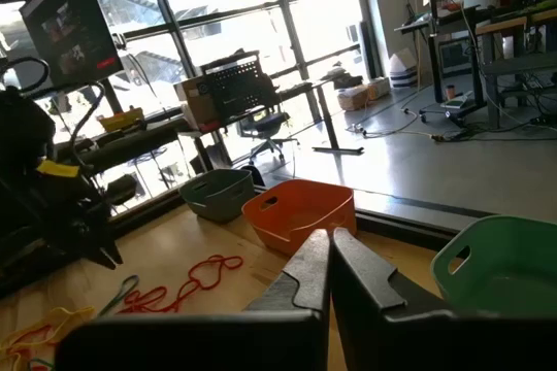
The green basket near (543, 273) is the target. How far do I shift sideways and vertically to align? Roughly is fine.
19 centimetres to the right, 11 centimetres down
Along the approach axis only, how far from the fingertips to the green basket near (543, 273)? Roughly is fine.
13 centimetres
